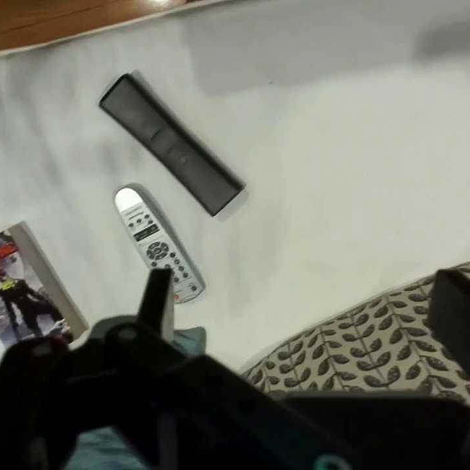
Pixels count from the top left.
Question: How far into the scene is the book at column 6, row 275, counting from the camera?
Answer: The book at column 6, row 275 sits about 62.9 cm away.

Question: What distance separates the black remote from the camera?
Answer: Roughly 55.8 cm from the viewpoint.

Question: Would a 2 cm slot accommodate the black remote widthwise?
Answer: No

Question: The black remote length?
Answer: Looks like 19.1 cm.

